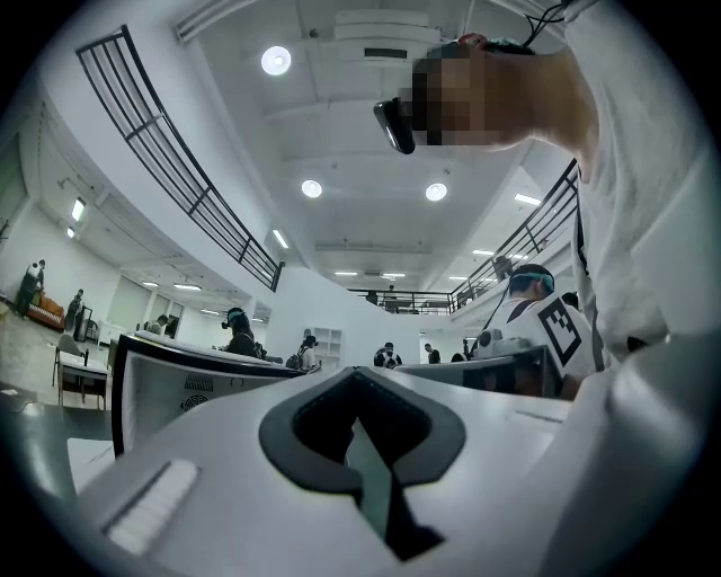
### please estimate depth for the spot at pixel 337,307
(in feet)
15.1 ft

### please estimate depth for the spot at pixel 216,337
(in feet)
19.6 ft

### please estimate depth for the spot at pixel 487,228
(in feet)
17.1 ft

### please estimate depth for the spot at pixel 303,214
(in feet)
19.2 ft

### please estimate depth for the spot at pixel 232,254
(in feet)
10.9 ft

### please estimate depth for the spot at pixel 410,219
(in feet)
18.3 ft

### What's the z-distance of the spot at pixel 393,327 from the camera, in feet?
14.5 ft

